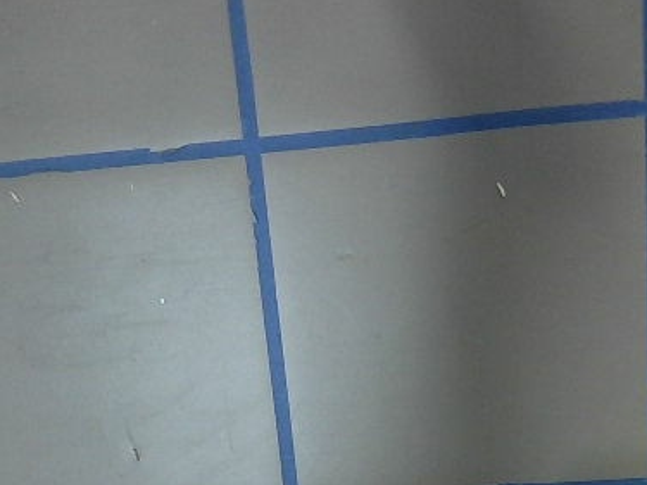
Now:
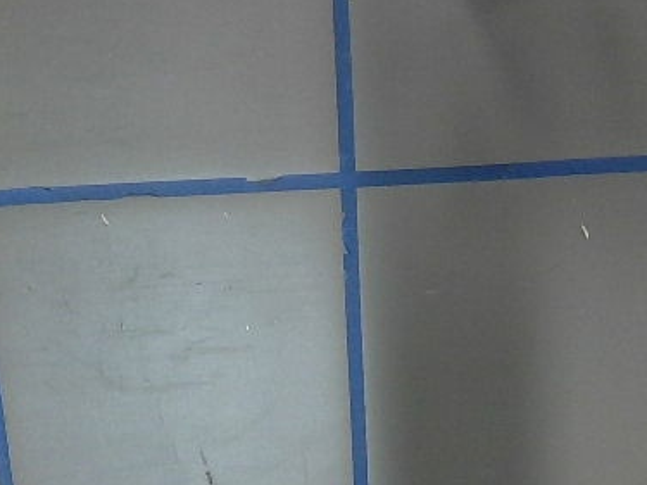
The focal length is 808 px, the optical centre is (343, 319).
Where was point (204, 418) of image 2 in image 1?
[126, 394]
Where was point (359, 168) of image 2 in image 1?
[262, 133]
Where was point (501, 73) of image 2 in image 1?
[402, 27]
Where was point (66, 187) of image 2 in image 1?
out of view
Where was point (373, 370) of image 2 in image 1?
[291, 340]
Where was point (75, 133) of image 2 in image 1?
out of view
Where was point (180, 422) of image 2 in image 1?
[103, 398]
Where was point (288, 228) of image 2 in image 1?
[196, 199]
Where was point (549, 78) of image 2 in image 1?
[453, 30]
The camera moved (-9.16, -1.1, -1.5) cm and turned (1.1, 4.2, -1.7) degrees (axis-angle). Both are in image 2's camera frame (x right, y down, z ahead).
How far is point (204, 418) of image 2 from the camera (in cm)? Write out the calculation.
In image 1: (126, 394)
Lens distortion: small
Corrected for the turn = (126, 394) rotated by (-1.1, -4.2, 1.7) degrees = (58, 404)
Disparity in x = 58 - 204 = -146 px
Pixels from centre = 58 - 343 = -285 px
Depth = (focal length · move right - pixels from centre · move ahead) / disparity = (808 · (-9.16) - (-285) · (-1.5)) / (-146) = (-7401.28 - 427.5) / (-146) = -7828.78 / (-146) = 53.6 cm
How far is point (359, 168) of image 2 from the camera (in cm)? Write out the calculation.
In image 1: (262, 133)
Lens distortion: small
Corrected for the turn = (262, 133) rotated by (-1.1, -4.2, 1.7) degrees = (207, 144)
Disparity in x = 207 - 359 = -152 px
Pixels from centre = 207 - 343 = -136 px
Depth = (focal length · move right - pixels from centre · move ahead) / disparity = (808 · (-9.16) - (-136) · (-1.5)) / (-152) = (-7401.28 - 204) / (-152) = -7605.28 / (-152) = 50.0 cm
